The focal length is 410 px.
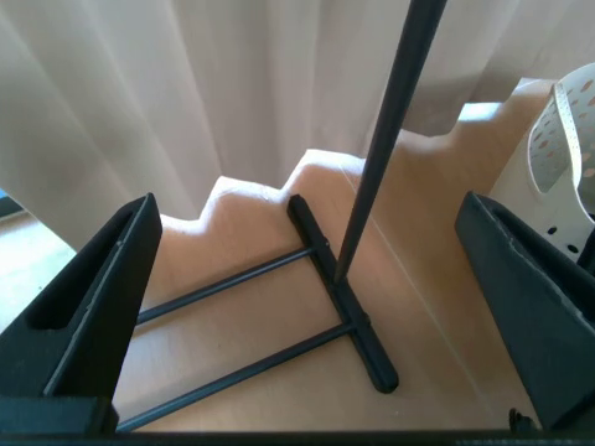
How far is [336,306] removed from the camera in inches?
28.22

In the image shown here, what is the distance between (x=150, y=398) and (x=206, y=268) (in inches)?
9.56

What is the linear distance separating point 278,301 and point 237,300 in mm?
74

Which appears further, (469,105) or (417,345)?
(469,105)

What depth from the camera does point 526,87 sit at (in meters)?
1.016

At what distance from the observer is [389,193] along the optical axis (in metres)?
0.855

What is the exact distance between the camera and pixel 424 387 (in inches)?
25.95

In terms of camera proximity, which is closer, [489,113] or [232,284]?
[232,284]

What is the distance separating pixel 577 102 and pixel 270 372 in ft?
2.191

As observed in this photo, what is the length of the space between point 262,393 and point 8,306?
0.502m

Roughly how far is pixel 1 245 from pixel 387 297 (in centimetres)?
77.3

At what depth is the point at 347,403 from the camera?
645mm

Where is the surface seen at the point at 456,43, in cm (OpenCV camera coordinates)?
(27.6, -31.2, 71.1)

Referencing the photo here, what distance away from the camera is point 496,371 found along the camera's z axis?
26.49 inches

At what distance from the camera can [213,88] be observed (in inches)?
24.13

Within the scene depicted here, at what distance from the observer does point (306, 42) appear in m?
0.606

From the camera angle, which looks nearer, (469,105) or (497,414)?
(497,414)

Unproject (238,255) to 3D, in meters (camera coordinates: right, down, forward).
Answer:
(-0.116, 0.063, 0.779)

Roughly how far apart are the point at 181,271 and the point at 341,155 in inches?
16.72

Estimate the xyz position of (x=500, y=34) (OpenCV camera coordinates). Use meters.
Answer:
(0.358, -0.335, 0.725)

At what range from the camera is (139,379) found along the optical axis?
663mm
